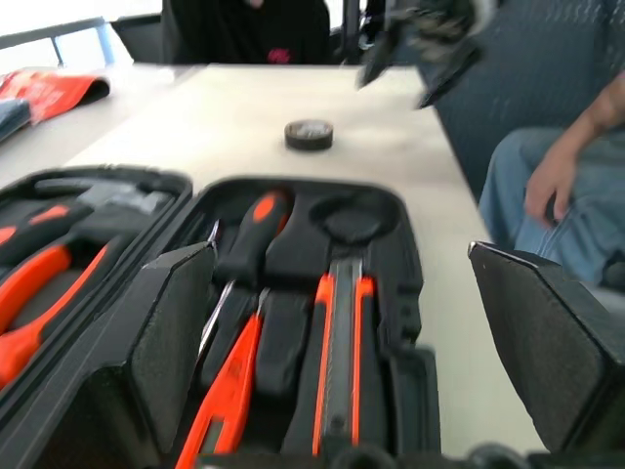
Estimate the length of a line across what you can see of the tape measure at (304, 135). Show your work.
Physical size ≈ 4.8 cm
Opposite edges: (285, 135), (332, 135)
Size in the image = 332 − 285 = 47 px
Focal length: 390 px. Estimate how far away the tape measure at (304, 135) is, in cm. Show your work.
Distance from the camera = focal length × physical size ÷ size in the image = 390 × 4.8 ÷ 47 = 39.8 cm
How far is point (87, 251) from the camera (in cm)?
23.3
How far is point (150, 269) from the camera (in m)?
0.076
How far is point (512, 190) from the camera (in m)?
0.815
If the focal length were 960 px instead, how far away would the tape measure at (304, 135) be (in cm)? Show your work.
Distance from the camera = focal length × physical size ÷ size in the image = 960 × 4.8 ÷ 47 = 98.0 cm
